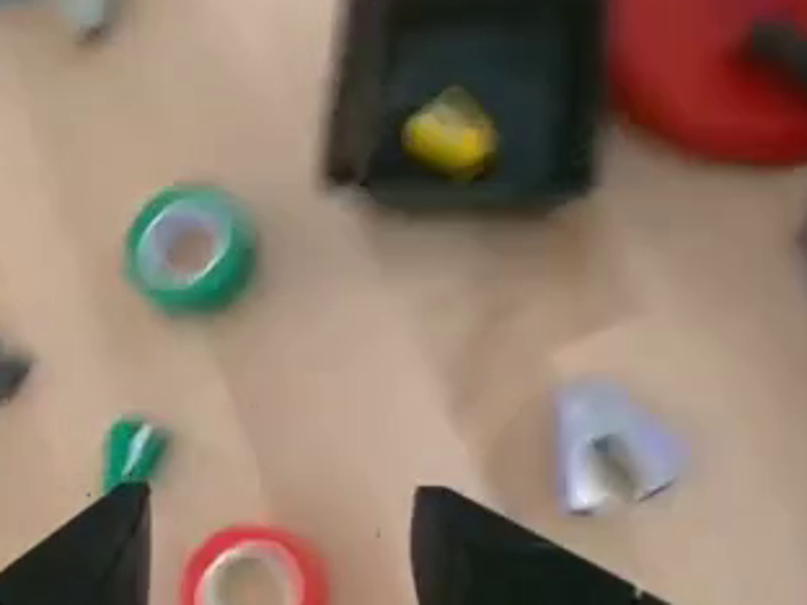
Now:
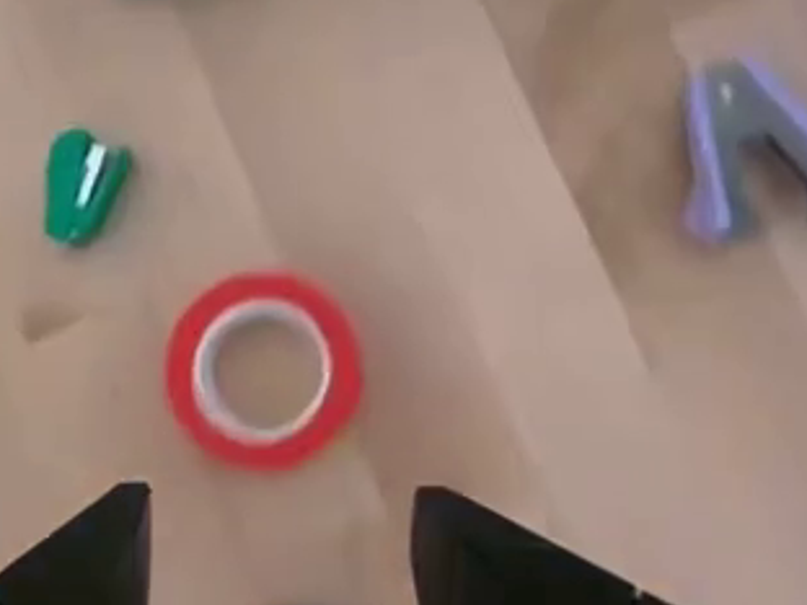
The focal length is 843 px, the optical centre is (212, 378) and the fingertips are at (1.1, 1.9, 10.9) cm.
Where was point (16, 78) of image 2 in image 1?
[93, 378]
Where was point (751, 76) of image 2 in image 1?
[605, 393]
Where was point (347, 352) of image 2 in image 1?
[314, 584]
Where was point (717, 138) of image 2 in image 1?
[575, 439]
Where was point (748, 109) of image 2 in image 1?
[601, 418]
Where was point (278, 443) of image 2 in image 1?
out of view
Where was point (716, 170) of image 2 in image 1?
[573, 462]
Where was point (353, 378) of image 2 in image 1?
[318, 603]
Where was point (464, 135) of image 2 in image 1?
[401, 428]
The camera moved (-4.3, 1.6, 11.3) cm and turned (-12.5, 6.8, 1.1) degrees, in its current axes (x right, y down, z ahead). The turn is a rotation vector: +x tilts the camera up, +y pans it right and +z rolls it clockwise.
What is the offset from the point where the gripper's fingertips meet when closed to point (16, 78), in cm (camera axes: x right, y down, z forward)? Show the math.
Match in image 1: (93, 378)
Lens distortion: small
With the camera's turn undone = (93, 378) rotated by (12.5, -6.8, -1.1) degrees = (-18, 192)
Parallax in y = 192 - 78 = 114 px
Pixels from centre = 192 - 378 = -186 px
Depth = (focal length * move down - pixels from centre * move ahead) / parallax = (843 * 1.6 - (-186) * 11.3) / 114 = (1348.8 - (-2101.8)) / 114 = 3450.6 / 114 = 30.3 cm
Right of the camera = (x - centre x) * depth / focal length = (16 - 212) * 30.3 / 843 = -7.0 cm
Down from the camera = (y - centre y) * depth / focal length = (78 - 378) * 30.3 / 843 = -10.8 cm
From the fingertips = (right, down, depth) - fingertips = (-7.0, -10.8, 30.3) - (1.1, 1.9, 10.9) = (-8.1, -12.7, 19.4) cm
Between the fingers? no
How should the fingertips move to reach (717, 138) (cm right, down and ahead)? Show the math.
Match in image 1: (575, 439)
Lens distortion: small
With the camera's turn undone = (575, 439) rotated by (12.5, -6.8, -1.1) degrees = (463, 249)
Parallax in x = 463 - 717 = -254 px
Pixels from centre = 463 - 212 = 251 px
Depth = (focal length * move right - pixels from centre * move ahead) / parallax = (843 * (-4.3) - 251 * 11.3) / (-254) = (-3624.9 - 2836.3) / (-254) = -6461.2 / (-254) = 25.4 cm
Right of the camera ~ 15.4 cm
Down from the camera ~ -7.3 cm
From the fingertips = (right, down, depth) - fingertips = (15.4, -7.3, 25.4) - (1.1, 1.9, 10.9) = (14.3, -9.2, 14.5) cm
Between the fingers? no
